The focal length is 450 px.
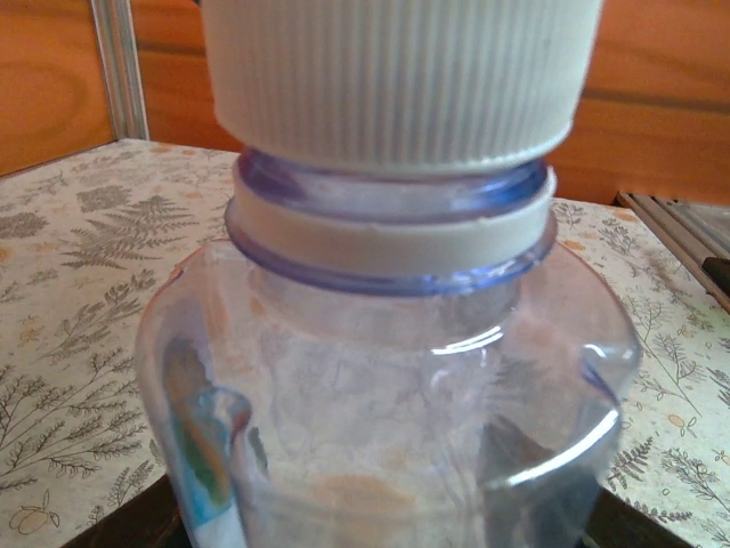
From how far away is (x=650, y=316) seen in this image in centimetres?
34.3

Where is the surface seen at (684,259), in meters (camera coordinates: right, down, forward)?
(0.317, -0.013, 0.438)

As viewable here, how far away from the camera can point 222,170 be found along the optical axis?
55.4 cm

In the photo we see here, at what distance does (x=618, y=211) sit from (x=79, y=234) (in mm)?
588

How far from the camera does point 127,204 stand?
1.441 ft

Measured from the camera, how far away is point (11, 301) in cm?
28.9

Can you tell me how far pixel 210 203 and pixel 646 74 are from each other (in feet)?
1.776

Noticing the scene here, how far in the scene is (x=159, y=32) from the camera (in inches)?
24.54

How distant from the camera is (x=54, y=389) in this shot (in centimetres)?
22.9

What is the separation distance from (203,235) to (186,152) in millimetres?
268

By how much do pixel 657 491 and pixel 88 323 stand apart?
1.076ft

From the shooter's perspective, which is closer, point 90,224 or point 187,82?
point 90,224

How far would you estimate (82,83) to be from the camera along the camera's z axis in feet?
2.004

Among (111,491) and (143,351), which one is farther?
(143,351)

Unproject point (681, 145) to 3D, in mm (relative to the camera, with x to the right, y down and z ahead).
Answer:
(413, -167, 576)

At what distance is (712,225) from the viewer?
525 millimetres

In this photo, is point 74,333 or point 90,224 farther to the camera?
point 90,224

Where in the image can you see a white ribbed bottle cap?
(398,69)
